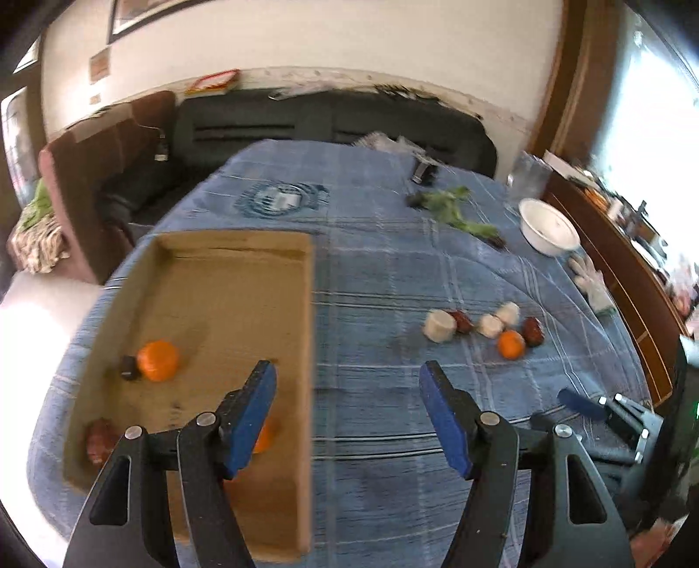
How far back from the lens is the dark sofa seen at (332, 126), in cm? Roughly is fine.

113cm.

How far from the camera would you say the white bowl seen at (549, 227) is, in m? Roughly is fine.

0.45m.

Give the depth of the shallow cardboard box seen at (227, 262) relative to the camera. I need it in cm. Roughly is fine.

30cm.

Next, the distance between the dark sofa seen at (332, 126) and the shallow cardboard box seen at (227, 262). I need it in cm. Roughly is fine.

115cm.

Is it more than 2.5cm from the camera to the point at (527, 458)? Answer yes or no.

Yes.

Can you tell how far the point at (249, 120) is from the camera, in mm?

1114mm.

